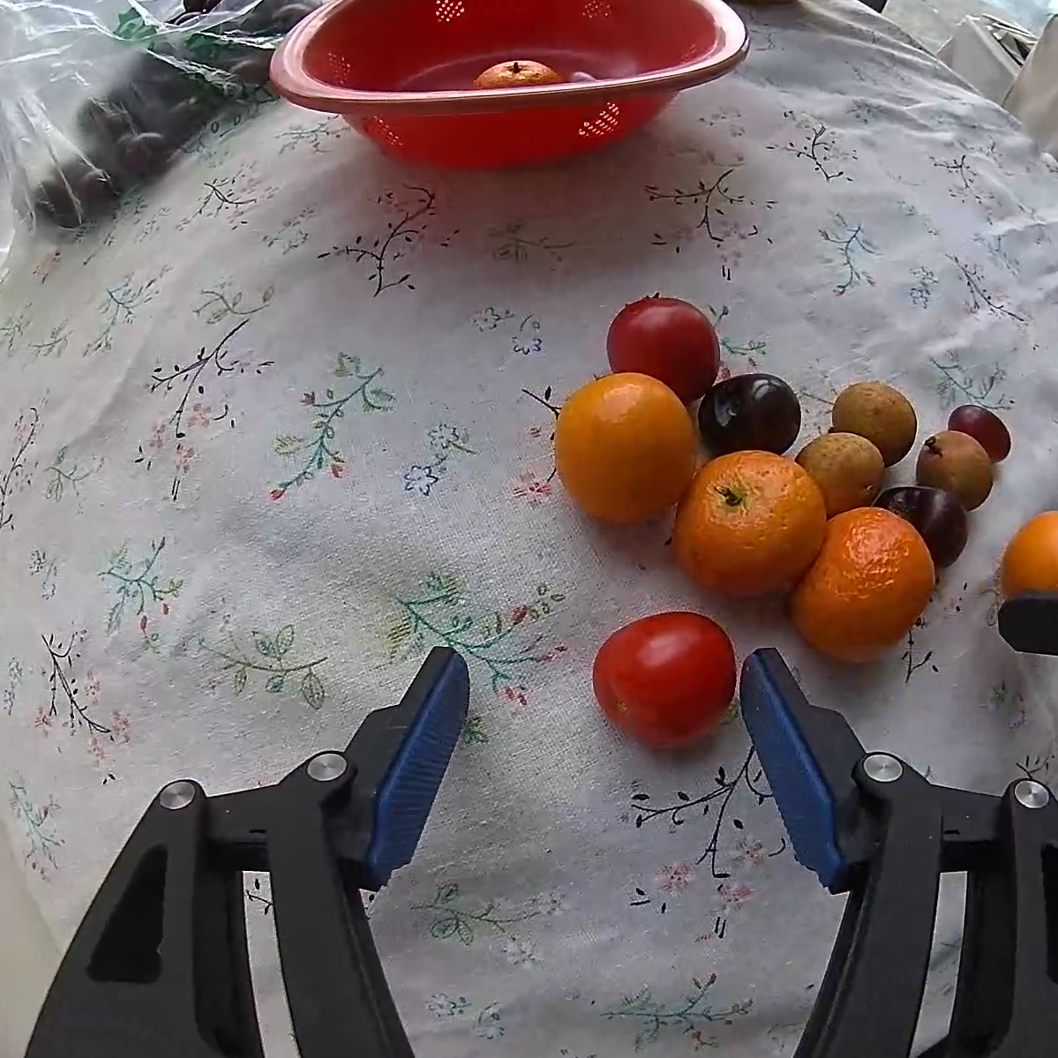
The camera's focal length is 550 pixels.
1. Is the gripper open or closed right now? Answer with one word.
Open
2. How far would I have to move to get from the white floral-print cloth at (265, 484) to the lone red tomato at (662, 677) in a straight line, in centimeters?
Approximately 12.3 cm.
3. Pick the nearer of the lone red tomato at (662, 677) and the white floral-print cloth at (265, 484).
The lone red tomato.
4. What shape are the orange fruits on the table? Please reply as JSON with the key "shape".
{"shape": "round"}
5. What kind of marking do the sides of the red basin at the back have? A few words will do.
Clusters of small holes
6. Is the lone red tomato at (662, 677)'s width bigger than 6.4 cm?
No.
